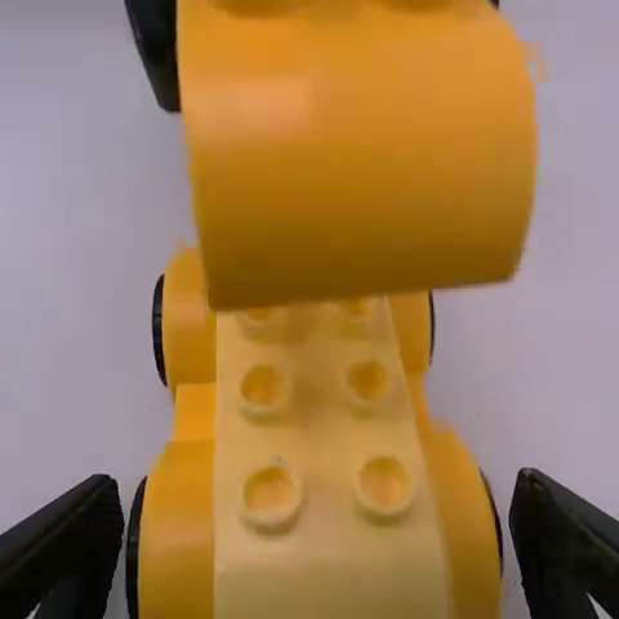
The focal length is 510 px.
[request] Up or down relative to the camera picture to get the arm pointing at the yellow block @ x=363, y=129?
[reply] up
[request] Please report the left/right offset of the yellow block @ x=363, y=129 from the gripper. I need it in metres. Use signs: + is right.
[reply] 0.004
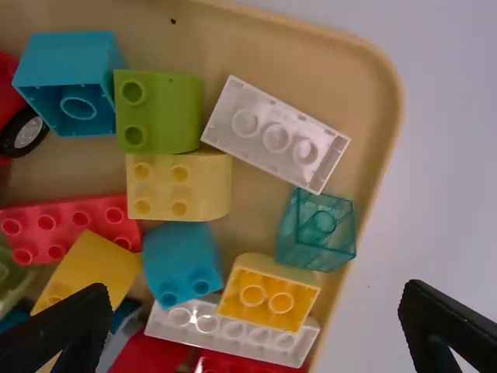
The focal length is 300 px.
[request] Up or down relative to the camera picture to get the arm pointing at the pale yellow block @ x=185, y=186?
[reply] up
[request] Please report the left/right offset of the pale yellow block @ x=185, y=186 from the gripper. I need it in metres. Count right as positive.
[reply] -0.032
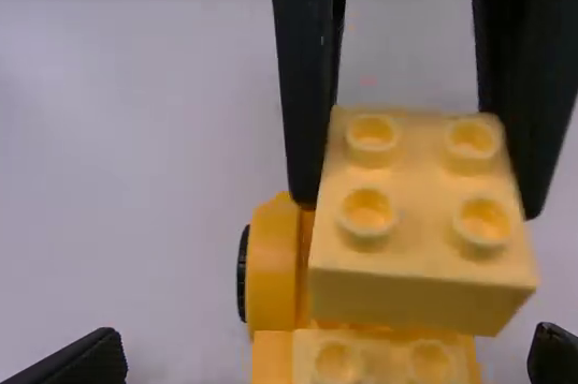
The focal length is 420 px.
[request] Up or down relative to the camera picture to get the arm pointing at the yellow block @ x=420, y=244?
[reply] up
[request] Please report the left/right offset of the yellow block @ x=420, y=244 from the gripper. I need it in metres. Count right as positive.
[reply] 0.015
